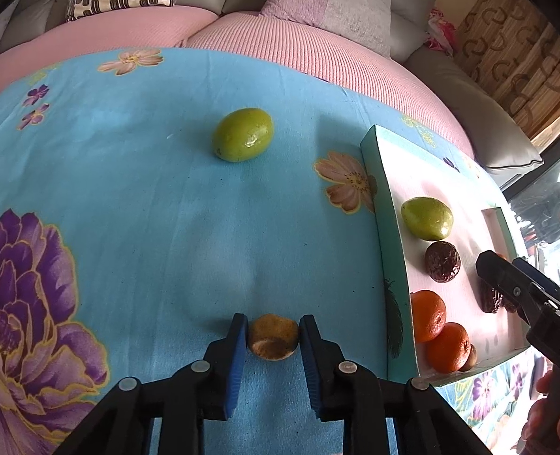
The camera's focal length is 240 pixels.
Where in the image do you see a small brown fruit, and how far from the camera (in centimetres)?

[273, 336], 10.5 centimetres

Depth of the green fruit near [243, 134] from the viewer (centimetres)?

15.9

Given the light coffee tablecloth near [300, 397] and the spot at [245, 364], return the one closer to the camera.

Not in the image.

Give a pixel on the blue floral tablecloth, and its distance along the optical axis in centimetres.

[128, 199], 13.4 centimetres

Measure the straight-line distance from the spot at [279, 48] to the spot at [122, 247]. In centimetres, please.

41.0

